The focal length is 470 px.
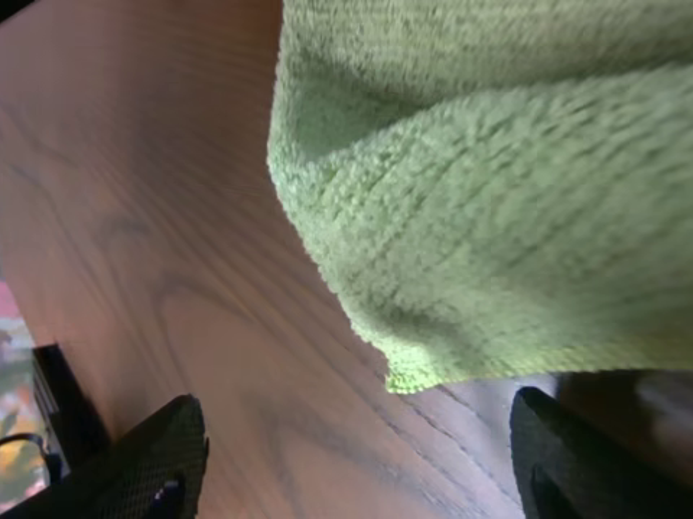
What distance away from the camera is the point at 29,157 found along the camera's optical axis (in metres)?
0.459

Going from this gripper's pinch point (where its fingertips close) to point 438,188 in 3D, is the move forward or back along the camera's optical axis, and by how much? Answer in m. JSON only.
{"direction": "back", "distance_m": 0.018}

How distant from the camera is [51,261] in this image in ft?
1.443

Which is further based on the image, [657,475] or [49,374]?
[49,374]

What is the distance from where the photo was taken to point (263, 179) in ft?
0.560

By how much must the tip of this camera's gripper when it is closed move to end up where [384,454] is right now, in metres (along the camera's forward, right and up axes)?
(0.046, 0.011, -0.024)

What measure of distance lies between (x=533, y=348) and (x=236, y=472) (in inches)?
6.83

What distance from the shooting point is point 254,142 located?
0.172m

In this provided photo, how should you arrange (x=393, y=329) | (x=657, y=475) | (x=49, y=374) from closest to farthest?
(x=657, y=475) → (x=393, y=329) → (x=49, y=374)

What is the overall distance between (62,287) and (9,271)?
309 millimetres

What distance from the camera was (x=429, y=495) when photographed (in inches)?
5.10

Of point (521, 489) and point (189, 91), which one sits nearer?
point (521, 489)

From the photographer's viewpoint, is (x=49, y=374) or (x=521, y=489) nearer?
(x=521, y=489)

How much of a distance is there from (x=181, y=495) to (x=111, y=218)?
25.5cm

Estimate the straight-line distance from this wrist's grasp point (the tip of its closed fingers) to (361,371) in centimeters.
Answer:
4.9

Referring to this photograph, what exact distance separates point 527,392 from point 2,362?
1.254m

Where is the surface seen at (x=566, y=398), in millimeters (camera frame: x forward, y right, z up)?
(99, 47, -30)

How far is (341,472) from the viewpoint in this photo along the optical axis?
0.157 meters

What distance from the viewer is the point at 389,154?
0.083 m

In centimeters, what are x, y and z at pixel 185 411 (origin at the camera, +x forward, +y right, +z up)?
(8.6, -2.9, -2.8)

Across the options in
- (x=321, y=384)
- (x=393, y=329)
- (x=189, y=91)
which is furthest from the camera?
(x=189, y=91)

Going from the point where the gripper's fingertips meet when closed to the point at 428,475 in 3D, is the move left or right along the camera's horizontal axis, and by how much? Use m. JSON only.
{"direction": "right", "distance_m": 0.022}

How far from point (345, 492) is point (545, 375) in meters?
0.087

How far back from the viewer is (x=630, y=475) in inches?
2.36

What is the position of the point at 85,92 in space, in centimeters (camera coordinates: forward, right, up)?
(30.8, -17.3, 11.1)

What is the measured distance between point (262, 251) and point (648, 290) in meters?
0.137

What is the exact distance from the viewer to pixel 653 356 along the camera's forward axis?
0.065 m
